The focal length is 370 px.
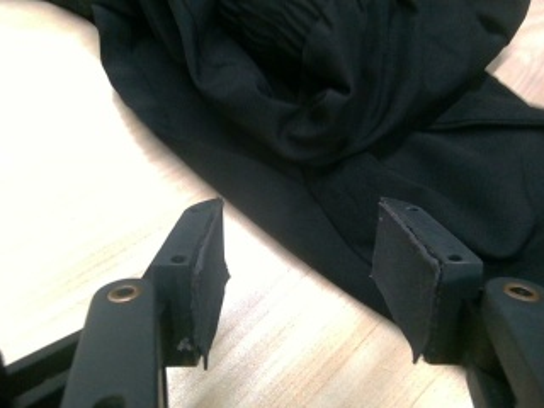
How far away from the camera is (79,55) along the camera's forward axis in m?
0.192

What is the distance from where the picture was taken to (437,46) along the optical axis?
20.6 cm

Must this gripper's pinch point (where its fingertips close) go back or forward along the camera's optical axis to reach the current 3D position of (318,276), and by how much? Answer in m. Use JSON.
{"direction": "forward", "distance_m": 0.035}

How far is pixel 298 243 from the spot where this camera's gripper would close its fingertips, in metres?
0.043

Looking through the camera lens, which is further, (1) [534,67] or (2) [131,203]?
(1) [534,67]

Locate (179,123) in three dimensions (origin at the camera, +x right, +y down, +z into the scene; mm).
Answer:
(-44, -39, 176)

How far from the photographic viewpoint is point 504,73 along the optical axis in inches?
9.67

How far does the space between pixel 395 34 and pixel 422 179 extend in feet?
0.251

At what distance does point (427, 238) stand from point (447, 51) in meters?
0.169

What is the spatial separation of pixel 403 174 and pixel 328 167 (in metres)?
0.043

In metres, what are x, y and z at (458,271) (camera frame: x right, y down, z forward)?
(0.035, 0.013, 0.071)

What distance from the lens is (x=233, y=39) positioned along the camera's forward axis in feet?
0.622

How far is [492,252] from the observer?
172 millimetres

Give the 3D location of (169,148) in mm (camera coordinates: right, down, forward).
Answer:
(-48, -26, 171)

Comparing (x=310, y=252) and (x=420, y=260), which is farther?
(x=310, y=252)

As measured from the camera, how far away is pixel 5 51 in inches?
7.26

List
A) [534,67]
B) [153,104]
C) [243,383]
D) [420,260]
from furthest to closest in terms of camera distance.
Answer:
[534,67] > [153,104] > [243,383] > [420,260]

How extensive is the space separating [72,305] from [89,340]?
85 mm

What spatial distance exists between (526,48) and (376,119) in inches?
6.47

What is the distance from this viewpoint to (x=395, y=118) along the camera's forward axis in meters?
0.189

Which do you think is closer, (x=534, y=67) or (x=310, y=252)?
(x=310, y=252)

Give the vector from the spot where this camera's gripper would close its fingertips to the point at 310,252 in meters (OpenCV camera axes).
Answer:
(0.008, 0.013, 0.040)

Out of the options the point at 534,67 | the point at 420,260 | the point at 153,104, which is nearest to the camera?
the point at 420,260

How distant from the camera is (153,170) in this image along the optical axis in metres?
0.163

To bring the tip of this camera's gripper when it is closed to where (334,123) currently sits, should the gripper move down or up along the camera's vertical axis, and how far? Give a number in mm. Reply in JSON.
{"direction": "up", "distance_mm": 44}

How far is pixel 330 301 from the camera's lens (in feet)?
0.463

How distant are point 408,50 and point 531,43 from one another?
14.0 cm
